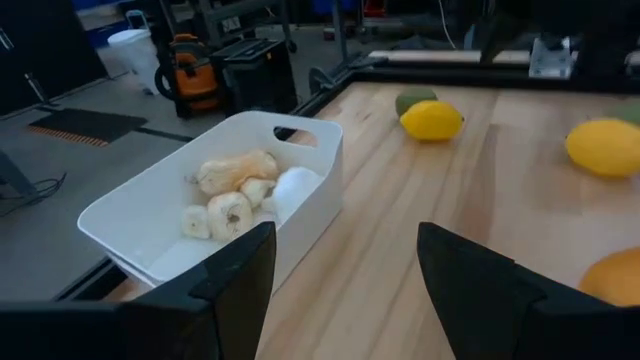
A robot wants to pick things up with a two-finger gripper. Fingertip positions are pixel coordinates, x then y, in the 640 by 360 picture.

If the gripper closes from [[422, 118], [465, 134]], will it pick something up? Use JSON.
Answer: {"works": true}

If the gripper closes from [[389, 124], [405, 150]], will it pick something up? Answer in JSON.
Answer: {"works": false, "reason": "misses"}

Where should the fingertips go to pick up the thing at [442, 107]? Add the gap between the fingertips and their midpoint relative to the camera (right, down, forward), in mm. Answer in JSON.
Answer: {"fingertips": [[399, 134], [466, 124]], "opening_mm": 82, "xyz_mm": [135, -66, 395]}

